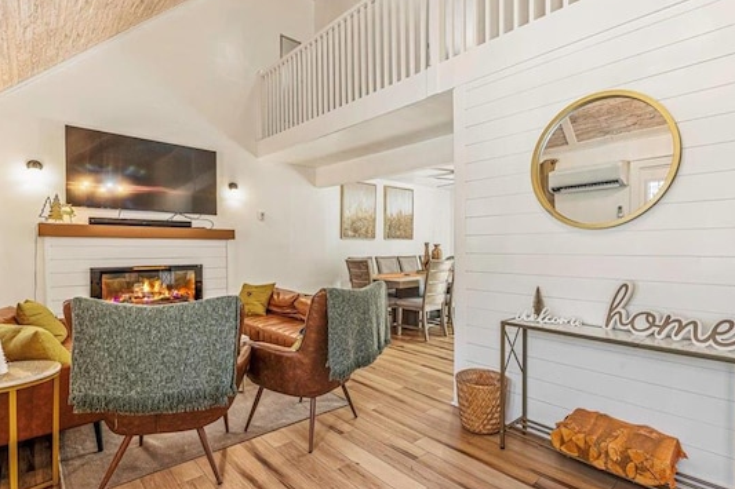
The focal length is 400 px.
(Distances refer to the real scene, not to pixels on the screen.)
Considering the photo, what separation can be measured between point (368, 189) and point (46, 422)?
550 centimetres

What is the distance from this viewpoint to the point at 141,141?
4.59 meters

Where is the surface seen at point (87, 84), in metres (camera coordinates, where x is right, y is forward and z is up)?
(-2.91, 4.28, 1.66)

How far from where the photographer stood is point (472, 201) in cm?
284

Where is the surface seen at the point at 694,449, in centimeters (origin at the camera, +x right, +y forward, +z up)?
(159, 189, -100)

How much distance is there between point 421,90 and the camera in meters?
3.22

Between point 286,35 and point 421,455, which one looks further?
point 286,35

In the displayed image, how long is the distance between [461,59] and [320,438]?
9.02 ft

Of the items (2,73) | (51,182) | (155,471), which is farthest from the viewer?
(51,182)

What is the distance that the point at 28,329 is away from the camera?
2023 mm

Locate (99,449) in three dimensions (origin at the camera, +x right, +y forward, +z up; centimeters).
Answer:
(-155, 230, -120)

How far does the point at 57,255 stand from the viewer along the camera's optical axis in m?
3.99

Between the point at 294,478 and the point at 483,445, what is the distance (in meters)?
1.12

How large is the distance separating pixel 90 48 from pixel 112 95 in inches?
18.0

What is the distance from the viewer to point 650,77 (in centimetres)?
207

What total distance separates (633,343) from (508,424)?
1.00m

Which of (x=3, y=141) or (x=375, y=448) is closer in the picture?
(x=375, y=448)

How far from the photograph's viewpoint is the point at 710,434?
1843 mm

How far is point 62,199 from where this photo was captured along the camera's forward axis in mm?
4109

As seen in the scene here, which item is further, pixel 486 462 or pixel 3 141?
pixel 3 141

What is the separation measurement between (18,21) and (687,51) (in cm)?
384

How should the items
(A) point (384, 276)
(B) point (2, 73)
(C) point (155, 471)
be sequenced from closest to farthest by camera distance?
1. (C) point (155, 471)
2. (B) point (2, 73)
3. (A) point (384, 276)

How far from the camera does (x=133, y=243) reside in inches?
174
